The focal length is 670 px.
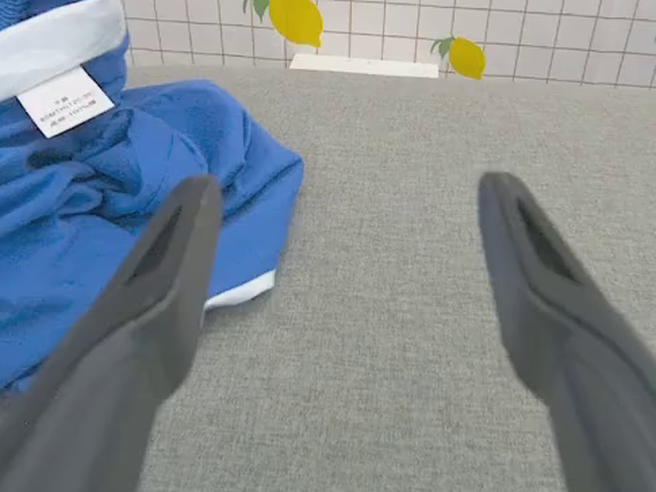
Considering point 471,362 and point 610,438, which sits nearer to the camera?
point 610,438

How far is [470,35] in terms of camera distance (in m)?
0.903

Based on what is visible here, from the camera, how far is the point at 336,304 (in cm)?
27.7

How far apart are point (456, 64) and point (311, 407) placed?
2.523ft

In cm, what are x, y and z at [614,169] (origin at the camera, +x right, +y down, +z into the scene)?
(15.3, -4.1, 35.0)

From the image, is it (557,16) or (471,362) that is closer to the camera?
(471,362)

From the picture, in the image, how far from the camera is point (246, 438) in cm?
23.4

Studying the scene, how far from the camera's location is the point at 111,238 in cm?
25.9

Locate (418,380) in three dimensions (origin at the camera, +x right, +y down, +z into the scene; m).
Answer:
(0.033, 0.048, 0.249)

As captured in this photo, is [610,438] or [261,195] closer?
[610,438]

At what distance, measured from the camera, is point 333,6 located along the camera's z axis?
899 mm

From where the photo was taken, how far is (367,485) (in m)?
0.222

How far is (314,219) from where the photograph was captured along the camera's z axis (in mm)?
317

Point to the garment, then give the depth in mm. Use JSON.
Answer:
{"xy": [27, 225], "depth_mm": 233}

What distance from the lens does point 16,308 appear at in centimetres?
22.0

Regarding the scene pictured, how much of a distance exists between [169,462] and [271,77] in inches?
11.62

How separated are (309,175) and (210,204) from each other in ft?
0.801

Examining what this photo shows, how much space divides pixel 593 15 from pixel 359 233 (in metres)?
0.722
